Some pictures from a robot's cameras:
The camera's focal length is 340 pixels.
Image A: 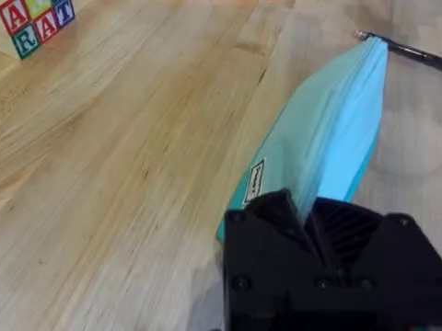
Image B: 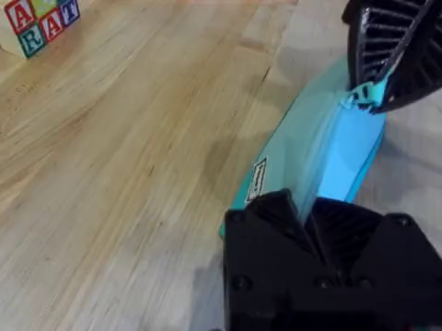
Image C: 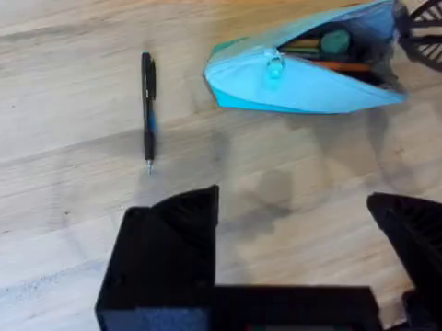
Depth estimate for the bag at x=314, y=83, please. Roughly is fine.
37 centimetres

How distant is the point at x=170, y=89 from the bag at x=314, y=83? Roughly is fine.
17 centimetres

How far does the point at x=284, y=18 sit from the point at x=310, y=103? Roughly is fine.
13 centimetres

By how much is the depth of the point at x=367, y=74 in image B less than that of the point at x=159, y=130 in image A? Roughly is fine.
12 centimetres

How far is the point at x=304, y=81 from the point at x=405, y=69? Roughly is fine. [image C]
20 centimetres

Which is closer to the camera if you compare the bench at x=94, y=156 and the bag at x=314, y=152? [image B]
The bag

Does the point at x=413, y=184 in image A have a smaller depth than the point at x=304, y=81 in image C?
Yes

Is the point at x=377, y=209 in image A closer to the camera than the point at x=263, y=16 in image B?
Yes

